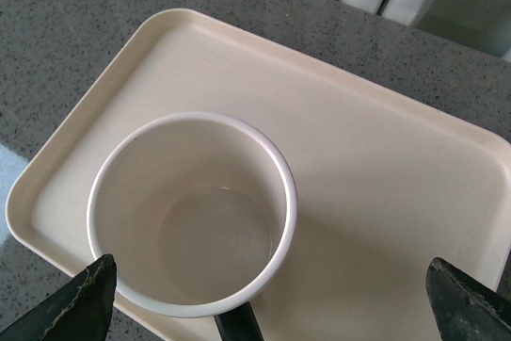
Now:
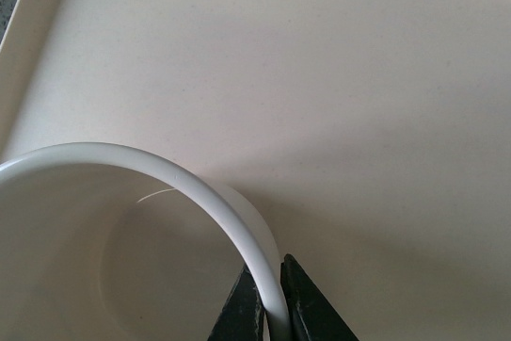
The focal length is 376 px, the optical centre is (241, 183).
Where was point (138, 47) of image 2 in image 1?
[179, 107]
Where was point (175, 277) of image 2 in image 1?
[182, 250]
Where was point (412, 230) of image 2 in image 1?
[342, 235]
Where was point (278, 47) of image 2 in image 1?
[268, 120]
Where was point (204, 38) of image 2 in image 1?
[223, 108]
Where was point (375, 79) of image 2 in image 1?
[325, 145]
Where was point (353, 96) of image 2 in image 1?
[311, 153]
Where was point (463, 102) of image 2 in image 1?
[375, 164]
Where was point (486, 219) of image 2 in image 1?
[387, 233]
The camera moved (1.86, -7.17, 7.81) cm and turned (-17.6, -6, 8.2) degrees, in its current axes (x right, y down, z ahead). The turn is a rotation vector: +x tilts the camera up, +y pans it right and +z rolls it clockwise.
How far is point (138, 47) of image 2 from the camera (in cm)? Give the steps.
Same point in image 1: (179, 107)
Lens distortion: small
Corrected for the turn = (179, 107) rotated by (17.6, 6, -8.2) degrees = (194, -15)
Disparity in y = -15 − 47 = -62 px
Pixels from centre = -15 − 183 = -198 px
Depth = (focal length × move down − pixels from centre × move ahead) / disparity = (376 × (-7.17) − (-198) × 7.81) / (-62) = (-2695.92 − (-1546.38)) / (-62) = -1149.54 / (-62) = 18.5 cm
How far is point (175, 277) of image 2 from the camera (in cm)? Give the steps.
Same point in image 1: (182, 250)
Lens distortion: small
Corrected for the turn = (182, 250) rotated by (17.6, 6, -8.2) degrees = (224, 139)
Disparity in y = 139 − 277 = -138 px
Pixels from centre = 139 − 183 = -44 px
Depth = (focal length × move down − pixels from centre × move ahead) / disparity = (376 × (-7.17) − (-44) × 7.81) / (-138) = (-2695.92 − (-343.64)) / (-138) = -2352.28 / (-138) = 17.0 cm
